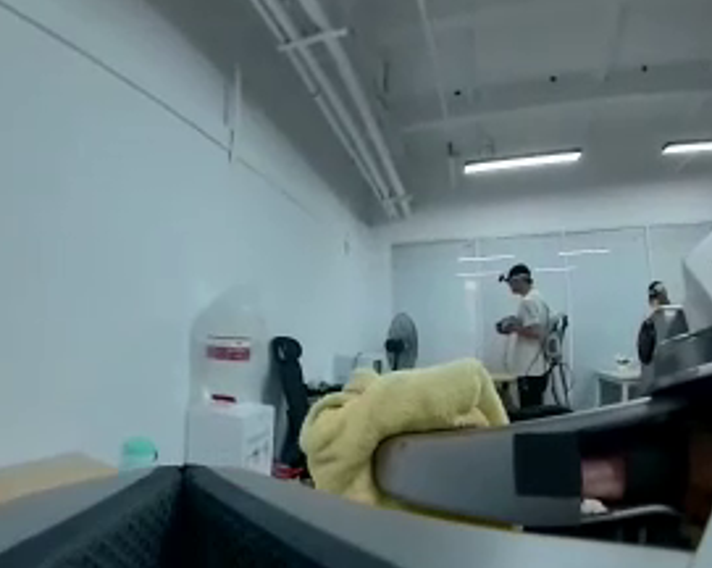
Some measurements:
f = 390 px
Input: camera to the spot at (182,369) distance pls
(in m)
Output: Measured from the camera, the spot at (182,369) is 1.64 m away.
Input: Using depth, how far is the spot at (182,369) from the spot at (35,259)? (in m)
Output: Taking depth into account, the spot at (182,369) and the spot at (35,259) are 0.89 m apart.
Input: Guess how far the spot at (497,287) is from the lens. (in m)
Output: The camera sees the spot at (497,287) at a depth of 5.53 m.
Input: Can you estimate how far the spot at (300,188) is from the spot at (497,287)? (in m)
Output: The distance separating the spot at (497,287) and the spot at (300,188) is roughly 3.35 m.
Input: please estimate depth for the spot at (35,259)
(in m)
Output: The depth of the spot at (35,259) is 0.91 m.
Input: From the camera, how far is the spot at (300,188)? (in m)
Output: The estimated depth of the spot at (300,188) from the camera is 3.20 m.
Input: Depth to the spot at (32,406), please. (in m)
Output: Seen from the camera, the spot at (32,406) lies at a depth of 0.88 m.
